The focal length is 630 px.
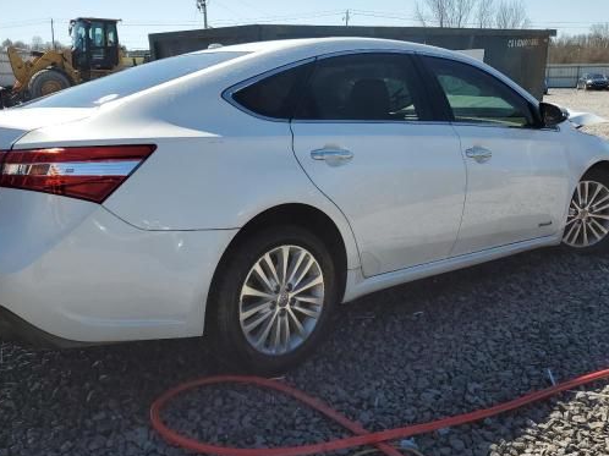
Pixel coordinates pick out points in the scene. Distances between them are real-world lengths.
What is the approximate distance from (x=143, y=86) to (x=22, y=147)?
0.75 meters

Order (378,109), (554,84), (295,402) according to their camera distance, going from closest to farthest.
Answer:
1. (295,402)
2. (378,109)
3. (554,84)

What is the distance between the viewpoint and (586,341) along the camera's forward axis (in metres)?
3.62

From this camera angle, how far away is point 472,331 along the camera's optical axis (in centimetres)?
373

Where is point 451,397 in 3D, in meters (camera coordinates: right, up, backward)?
(0.69, -0.80, -3.00)

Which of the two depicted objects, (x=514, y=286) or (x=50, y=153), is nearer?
(x=50, y=153)

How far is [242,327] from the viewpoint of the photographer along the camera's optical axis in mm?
2974

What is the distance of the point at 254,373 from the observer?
308 centimetres

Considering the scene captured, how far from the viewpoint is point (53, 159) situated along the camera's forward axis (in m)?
2.42

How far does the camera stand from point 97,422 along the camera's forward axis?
272 centimetres

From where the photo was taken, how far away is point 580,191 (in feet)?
16.2

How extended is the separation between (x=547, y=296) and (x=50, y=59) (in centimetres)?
2094

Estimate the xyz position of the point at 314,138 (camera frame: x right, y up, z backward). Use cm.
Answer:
(5, 44, -311)

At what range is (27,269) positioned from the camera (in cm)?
239

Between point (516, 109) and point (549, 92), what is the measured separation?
166 feet

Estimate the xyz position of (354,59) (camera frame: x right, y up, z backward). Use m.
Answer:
(0.27, 0.94, -3.54)

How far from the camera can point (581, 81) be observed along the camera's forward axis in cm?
6158

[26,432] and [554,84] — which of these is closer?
[26,432]

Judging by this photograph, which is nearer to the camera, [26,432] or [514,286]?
[26,432]

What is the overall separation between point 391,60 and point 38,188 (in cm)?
219

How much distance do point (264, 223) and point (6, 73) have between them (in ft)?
205

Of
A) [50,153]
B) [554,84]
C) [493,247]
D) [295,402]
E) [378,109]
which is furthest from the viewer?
[554,84]

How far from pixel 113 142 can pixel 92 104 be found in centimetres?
49
